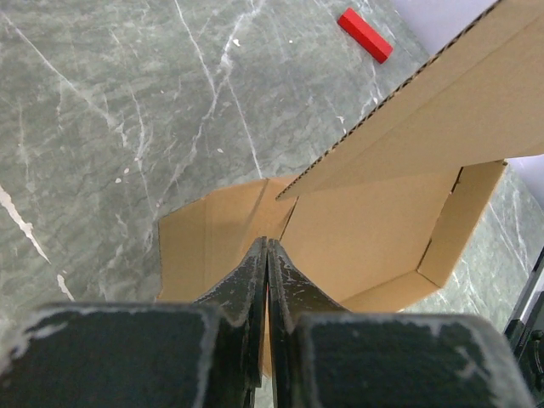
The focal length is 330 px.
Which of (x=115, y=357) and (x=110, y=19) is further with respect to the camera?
(x=110, y=19)

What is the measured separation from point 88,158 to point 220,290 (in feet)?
0.720

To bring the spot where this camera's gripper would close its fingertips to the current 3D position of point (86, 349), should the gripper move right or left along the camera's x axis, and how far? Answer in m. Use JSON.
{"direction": "left", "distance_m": 0.019}

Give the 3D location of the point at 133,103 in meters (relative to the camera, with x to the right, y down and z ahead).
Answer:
(-0.120, -0.090, 0.289)

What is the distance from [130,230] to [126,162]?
0.188ft

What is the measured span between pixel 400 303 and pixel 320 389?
299 millimetres

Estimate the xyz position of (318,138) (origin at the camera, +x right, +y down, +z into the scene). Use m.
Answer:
(0.052, -0.075, 0.369)

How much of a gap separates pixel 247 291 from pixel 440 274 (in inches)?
11.09

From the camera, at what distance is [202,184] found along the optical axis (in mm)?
290

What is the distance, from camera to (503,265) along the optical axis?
1.433 ft

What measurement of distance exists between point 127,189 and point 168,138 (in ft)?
0.198

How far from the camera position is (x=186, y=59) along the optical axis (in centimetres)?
32.9

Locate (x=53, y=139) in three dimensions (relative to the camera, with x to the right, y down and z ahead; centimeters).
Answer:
(-16.5, -5.0, 25.0)

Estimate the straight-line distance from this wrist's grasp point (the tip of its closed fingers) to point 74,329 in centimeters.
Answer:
11.9

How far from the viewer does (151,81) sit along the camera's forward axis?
0.304m

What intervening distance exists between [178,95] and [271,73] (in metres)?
0.115

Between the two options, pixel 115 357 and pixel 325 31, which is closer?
pixel 115 357

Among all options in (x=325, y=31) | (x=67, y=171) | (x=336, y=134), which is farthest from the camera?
(x=325, y=31)

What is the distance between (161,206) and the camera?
10.58 inches

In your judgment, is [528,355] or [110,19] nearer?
[110,19]

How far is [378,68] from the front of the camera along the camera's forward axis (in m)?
0.466

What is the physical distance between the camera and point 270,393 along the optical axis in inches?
2.78

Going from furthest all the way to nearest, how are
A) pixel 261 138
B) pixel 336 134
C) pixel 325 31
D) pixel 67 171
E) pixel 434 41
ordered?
pixel 434 41
pixel 325 31
pixel 336 134
pixel 261 138
pixel 67 171

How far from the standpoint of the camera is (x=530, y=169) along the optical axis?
54.4 cm

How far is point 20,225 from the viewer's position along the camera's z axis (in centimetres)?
22.3

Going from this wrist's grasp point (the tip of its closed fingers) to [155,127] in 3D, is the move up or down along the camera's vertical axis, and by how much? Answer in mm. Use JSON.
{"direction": "up", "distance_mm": 87}

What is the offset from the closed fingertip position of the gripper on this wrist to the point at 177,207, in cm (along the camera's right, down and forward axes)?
(-7.8, -1.7, 12.4)
